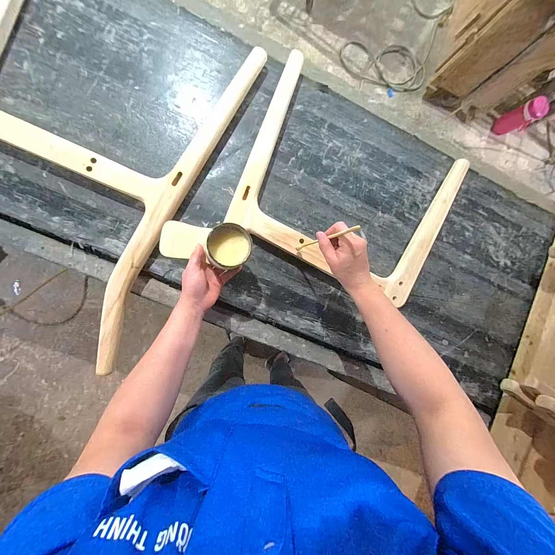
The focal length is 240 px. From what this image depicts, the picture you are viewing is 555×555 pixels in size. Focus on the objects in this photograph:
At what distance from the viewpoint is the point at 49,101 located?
514 mm

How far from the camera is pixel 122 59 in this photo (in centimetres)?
53.6

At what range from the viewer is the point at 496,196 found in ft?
2.199

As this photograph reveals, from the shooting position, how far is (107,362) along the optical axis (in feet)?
1.618

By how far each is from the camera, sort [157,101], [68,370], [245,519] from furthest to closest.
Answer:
[68,370]
[157,101]
[245,519]

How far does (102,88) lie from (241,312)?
1.895 feet

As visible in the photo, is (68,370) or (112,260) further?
(68,370)

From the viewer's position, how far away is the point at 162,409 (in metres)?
0.352

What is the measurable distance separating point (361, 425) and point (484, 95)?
6.143ft

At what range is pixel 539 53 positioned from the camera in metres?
1.043

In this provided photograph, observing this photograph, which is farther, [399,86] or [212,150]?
[399,86]

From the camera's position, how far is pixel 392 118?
0.636 meters

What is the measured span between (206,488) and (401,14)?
7.041 feet

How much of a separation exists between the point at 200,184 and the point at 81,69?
0.342 metres

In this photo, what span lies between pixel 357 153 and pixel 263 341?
1.704 feet

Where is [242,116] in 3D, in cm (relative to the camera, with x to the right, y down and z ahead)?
(-8.1, -37.7, 57.1)

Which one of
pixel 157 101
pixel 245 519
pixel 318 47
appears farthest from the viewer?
pixel 318 47

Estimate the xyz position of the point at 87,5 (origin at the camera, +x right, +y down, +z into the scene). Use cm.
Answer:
(-40.9, -58.5, 52.5)

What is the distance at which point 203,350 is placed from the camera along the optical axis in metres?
1.242

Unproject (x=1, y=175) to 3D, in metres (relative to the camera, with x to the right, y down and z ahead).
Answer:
(-0.567, -0.210, 0.502)

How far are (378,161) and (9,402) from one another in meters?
1.723

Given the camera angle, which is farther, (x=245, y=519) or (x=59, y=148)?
(x=59, y=148)

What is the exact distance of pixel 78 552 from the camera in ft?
0.493
